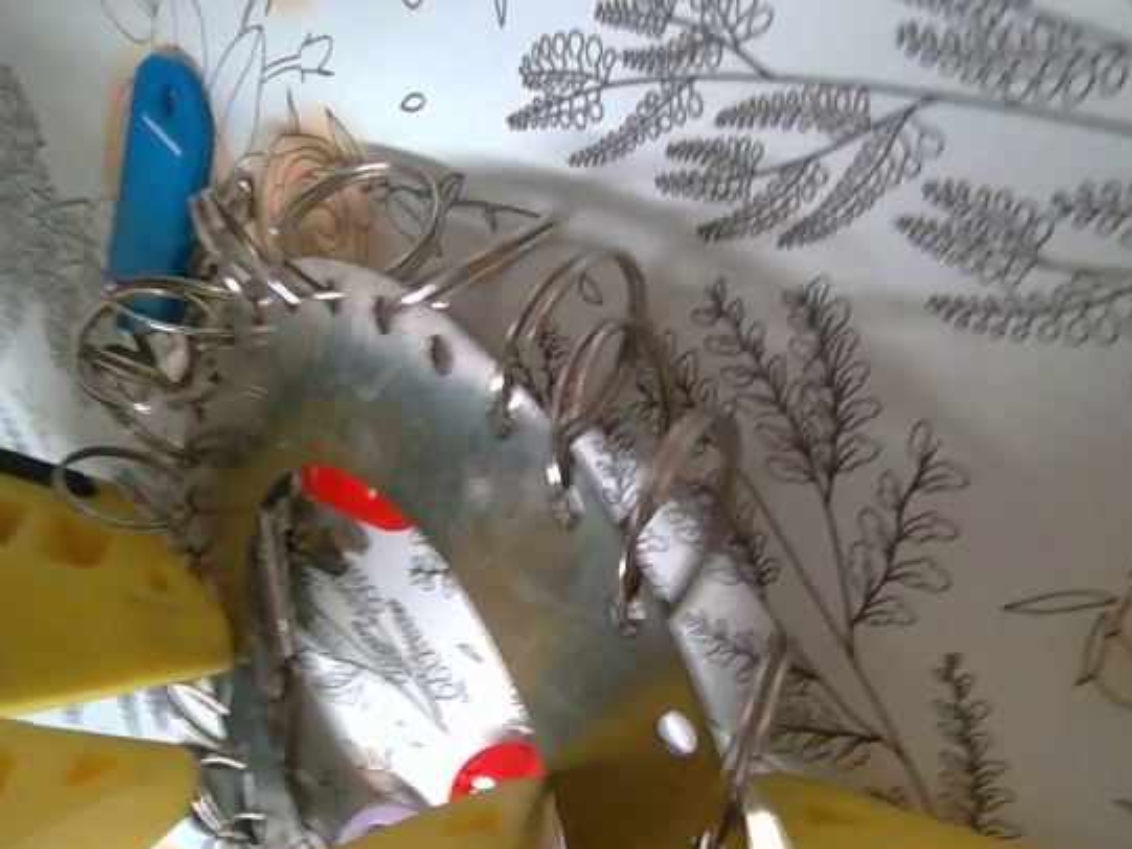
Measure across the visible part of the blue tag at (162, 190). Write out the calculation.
Real size ≈ 3.7 cm
Endpoints: (151, 274), (180, 54)
Size in the image = √((180 − 151)² + (274 − 54)²) = 222 px
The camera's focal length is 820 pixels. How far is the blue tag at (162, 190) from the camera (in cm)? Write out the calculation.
Depth = focal length × real size / size in the image = 820 × 3.7 / 222 = 13.7 cm
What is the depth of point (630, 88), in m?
0.087
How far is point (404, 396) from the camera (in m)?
0.108
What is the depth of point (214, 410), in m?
0.140
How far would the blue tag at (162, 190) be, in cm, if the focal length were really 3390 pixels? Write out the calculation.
Depth = focal length × real size / size in the image = 3390 × 3.7 / 222 = 56.5 cm
